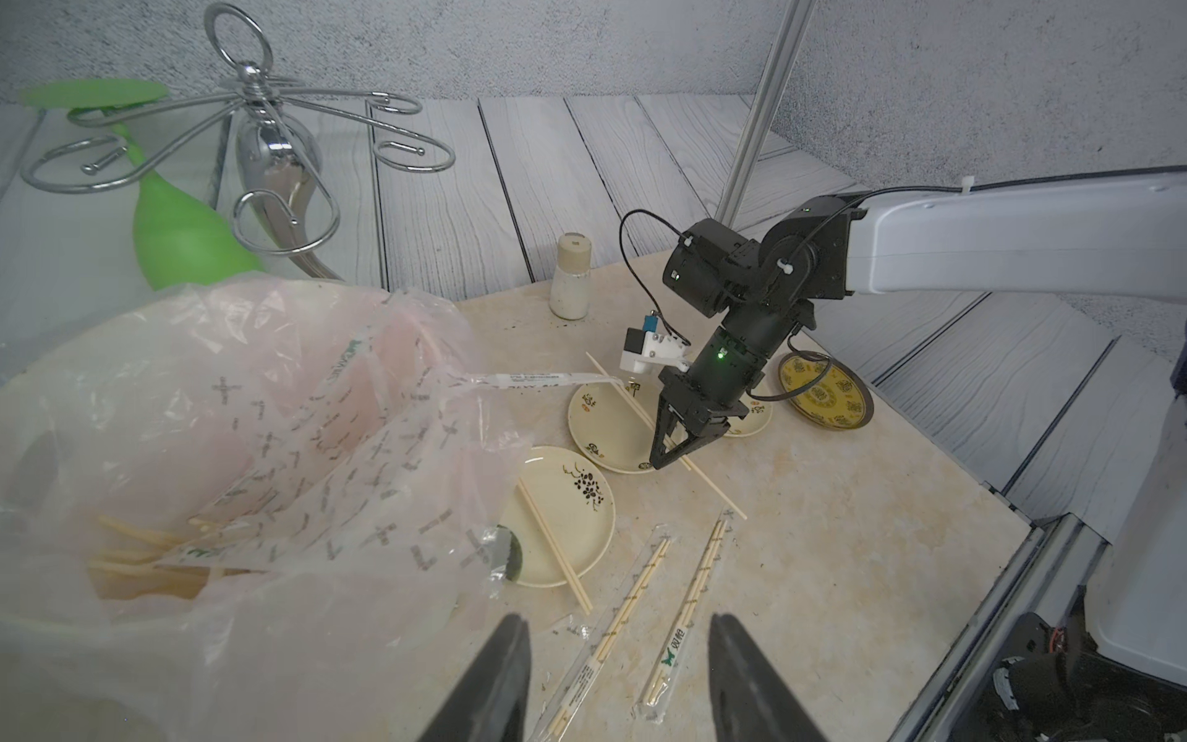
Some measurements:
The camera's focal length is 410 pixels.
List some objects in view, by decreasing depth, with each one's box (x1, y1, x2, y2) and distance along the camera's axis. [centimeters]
1. yellow patterned plate: [779, 351, 874, 430]; 63.2 cm
2. glass salt shaker: [549, 232, 592, 320]; 63.1 cm
3. white plate: [500, 446, 616, 587]; 45.5 cm
4. green plastic object: [112, 124, 264, 290]; 31.9 cm
5. translucent plastic bag: [0, 275, 528, 740]; 26.0 cm

